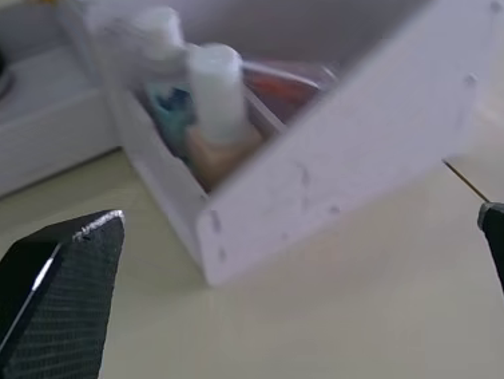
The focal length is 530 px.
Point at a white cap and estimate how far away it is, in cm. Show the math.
Position in the image: (157, 24)
Edge pixels: (151, 9), (170, 57)
Size in the image = sqrt((170 - 151)**2 + (57 - 9)**2) = 52 px
Physical size ~ 2.6 cm
Depth = focal length * physical size / size in the image = 530 * 2.6 / 52 = 26.5 cm
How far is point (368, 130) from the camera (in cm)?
27.8
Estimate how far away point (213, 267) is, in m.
0.283
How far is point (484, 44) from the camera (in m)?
0.288
